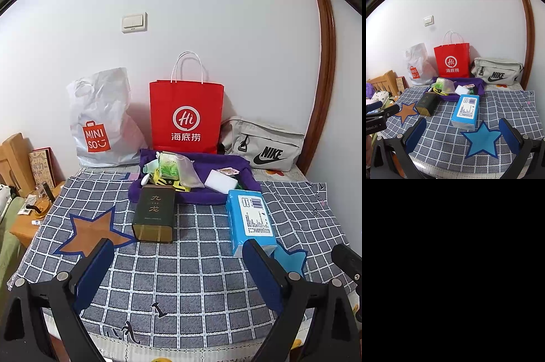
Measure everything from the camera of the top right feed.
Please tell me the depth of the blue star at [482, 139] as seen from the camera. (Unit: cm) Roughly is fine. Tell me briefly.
About 26 cm.

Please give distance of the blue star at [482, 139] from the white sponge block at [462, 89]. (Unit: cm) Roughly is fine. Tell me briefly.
I get 28 cm.

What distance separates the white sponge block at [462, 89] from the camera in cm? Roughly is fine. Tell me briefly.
That's 46 cm.

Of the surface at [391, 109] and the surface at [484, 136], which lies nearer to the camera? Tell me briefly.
Closer: the surface at [391, 109]

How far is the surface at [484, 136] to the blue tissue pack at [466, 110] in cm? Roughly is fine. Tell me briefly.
Approximately 13 cm.

